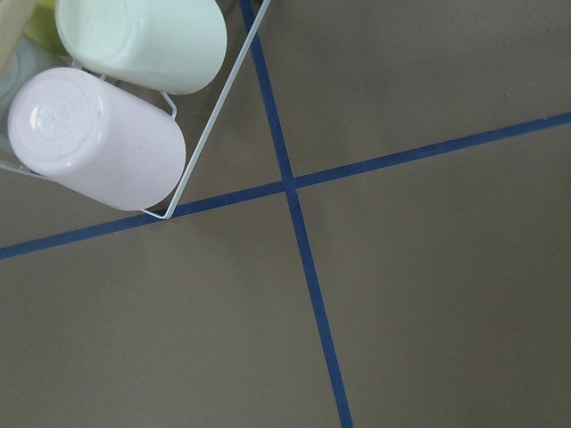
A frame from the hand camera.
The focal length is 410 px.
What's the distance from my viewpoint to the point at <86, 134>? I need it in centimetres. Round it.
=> 21 centimetres.
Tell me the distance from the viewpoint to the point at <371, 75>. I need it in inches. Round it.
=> 15 inches.
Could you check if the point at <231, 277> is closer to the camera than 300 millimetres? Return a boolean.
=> False
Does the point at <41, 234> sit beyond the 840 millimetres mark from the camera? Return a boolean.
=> False
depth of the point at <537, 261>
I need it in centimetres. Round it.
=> 36 centimetres.
